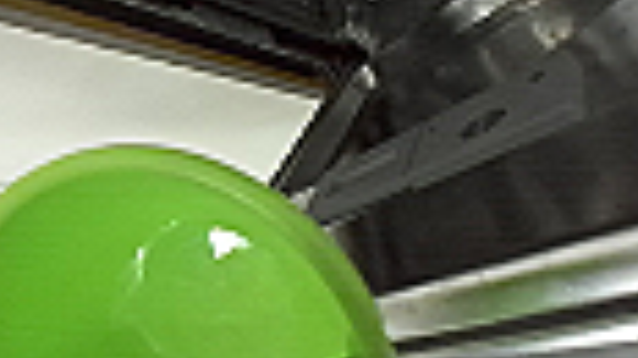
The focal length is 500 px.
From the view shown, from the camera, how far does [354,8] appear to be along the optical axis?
80.1 cm

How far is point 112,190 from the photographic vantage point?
144 mm

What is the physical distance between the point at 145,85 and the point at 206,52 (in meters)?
0.083

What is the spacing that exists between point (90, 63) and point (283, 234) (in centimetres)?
47.9

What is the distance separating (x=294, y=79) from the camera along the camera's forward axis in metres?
0.700

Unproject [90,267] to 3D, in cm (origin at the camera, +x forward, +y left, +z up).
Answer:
(16.3, 7.6, -2.9)

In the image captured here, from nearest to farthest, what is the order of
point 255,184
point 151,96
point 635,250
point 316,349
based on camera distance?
1. point 255,184
2. point 316,349
3. point 635,250
4. point 151,96

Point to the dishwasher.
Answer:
(492, 85)

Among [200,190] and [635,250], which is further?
[635,250]

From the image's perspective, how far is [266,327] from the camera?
16.3 cm

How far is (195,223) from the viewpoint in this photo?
0.162 metres

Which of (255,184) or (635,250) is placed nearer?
(255,184)

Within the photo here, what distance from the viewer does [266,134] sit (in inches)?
31.44

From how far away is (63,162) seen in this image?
135 millimetres

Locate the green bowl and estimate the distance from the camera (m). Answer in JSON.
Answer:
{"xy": [162, 294], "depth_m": 0.174}

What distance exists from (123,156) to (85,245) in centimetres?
4.6

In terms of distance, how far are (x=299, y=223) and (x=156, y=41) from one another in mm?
492

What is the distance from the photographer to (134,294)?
174 millimetres

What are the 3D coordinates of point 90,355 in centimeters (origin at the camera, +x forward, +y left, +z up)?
(16.9, 7.9, -6.1)
